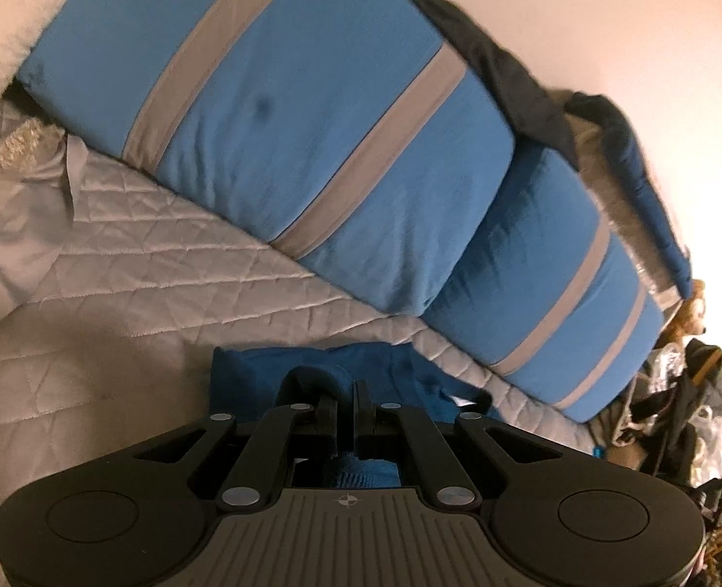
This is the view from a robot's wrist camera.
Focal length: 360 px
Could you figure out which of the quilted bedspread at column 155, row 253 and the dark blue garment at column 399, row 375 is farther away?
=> The dark blue garment
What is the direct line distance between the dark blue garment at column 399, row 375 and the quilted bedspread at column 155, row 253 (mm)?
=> 254 mm
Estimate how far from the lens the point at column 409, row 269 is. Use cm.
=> 40.5 cm
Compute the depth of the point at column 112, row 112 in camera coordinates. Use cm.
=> 23.6 cm
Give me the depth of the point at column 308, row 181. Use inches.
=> 13.0 in
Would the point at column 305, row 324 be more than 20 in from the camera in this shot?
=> No
